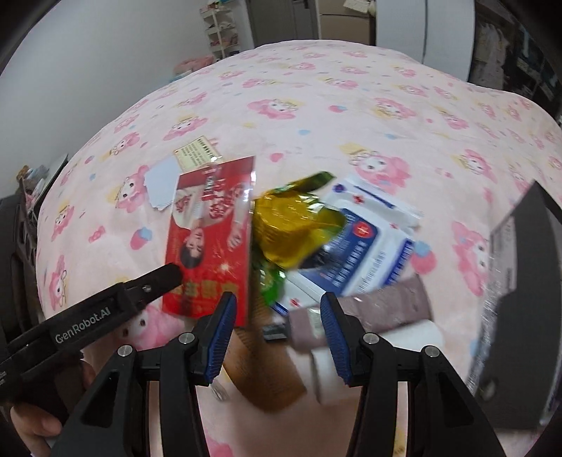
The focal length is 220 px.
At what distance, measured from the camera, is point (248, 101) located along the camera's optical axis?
35.9 cm

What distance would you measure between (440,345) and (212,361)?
155 mm

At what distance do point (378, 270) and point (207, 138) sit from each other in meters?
0.295

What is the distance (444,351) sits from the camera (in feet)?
0.423

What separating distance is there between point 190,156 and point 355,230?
0.239 m

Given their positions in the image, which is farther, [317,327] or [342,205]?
[342,205]

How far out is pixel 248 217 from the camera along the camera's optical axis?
16.4cm

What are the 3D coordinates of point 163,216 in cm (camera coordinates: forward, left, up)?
(23.0, 13.4, 2.9)

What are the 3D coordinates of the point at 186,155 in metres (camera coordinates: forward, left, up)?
(0.276, 0.132, 0.124)

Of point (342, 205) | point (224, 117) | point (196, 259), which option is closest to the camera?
point (196, 259)

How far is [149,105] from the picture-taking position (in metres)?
0.481

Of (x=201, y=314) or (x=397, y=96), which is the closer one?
(x=201, y=314)

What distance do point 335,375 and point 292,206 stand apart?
125mm

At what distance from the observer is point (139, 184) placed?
266mm

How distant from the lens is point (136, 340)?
148mm

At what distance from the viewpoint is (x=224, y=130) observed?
0.996ft

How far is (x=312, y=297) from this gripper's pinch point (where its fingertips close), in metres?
0.051

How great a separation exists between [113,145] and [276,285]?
503 mm

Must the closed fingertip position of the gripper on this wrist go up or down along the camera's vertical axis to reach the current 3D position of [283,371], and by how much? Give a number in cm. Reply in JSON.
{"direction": "down", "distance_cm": 6.2}

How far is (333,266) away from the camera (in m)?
0.178

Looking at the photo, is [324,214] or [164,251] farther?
[164,251]

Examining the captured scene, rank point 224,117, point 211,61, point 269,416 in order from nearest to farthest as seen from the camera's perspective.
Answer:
point 269,416, point 224,117, point 211,61

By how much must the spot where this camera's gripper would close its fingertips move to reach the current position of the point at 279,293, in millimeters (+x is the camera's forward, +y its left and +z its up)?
(50, 0, -8)

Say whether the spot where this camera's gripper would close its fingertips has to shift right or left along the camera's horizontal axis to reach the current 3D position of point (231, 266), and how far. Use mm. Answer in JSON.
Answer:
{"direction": "left", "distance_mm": 36}

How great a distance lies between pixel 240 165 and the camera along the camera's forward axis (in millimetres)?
179

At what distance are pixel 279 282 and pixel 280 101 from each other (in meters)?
0.348

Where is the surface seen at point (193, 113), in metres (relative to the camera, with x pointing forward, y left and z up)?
(0.366, 0.175, 0.263)
